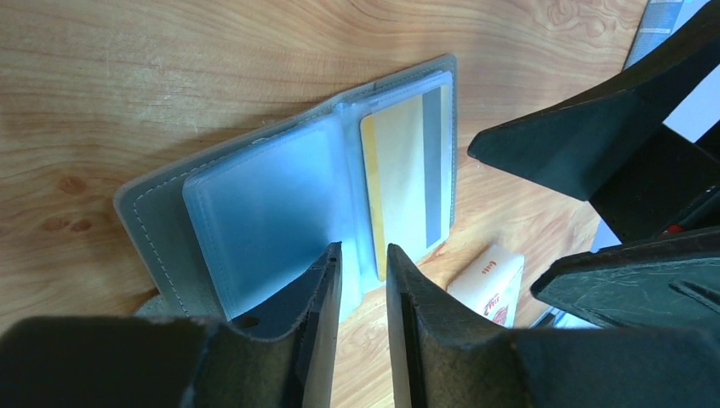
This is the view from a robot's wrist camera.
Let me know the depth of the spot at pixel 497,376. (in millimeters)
36
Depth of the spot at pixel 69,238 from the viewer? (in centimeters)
9.7
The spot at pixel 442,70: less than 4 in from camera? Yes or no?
no
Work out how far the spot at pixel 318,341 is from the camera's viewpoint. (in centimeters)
7.7
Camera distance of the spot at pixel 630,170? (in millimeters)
177
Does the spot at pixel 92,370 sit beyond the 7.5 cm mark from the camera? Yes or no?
no
